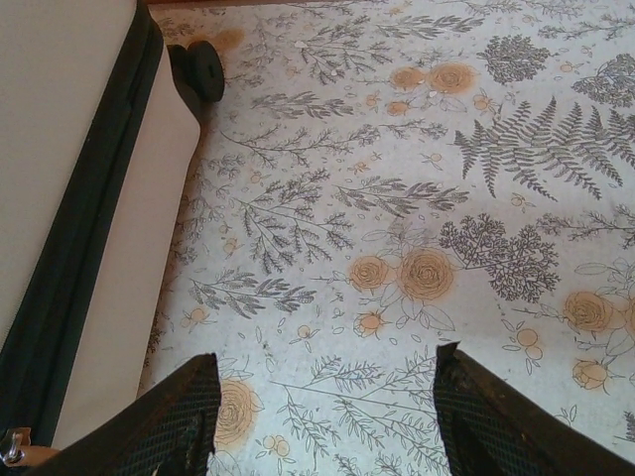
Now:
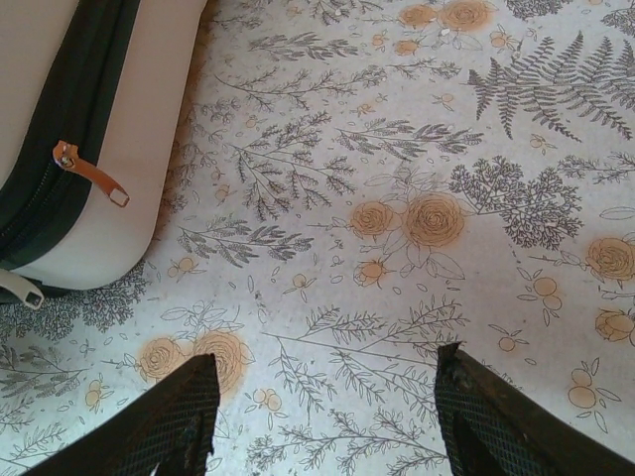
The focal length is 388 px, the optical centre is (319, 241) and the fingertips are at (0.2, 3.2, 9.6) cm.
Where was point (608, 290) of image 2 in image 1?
[583, 340]
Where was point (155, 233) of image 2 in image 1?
[167, 285]
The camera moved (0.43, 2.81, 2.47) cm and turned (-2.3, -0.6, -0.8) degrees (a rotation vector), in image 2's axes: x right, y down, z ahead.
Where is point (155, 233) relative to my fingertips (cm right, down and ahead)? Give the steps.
Match in image 1: (167, 285)
Lens distortion: small
Without the rotation = (167, 285) rotated by (2.3, 0.6, 0.8) degrees = (172, 267)
Parallax in y = 267 − 233 = 34 px
Pixels from centre = 267 − 241 = 26 px
Depth = (focal length × move down − pixels from centre × move ahead) / parallax = (388 × 2.81 − 26 × 2.47) / 34 = (1090.28 − 64.22) / 34 = 1026.06 / 34 = 30.2 cm
Right of the camera = (x − centre x) × depth / focal length = (155 − 319) × 30.2 / 388 = -12.8 cm
Down from the camera = (y − centre y) × depth / focal length = (233 − 241) × 30.2 / 388 = -0.6 cm
From the fingertips = (right, down, depth) − fingertips = (-12.8, -0.6, 30.2) − (0.2, 3.2, 9.6) = (-13.0, -3.8, 20.6) cm
If I closed now, would that point be between the fingertips? no
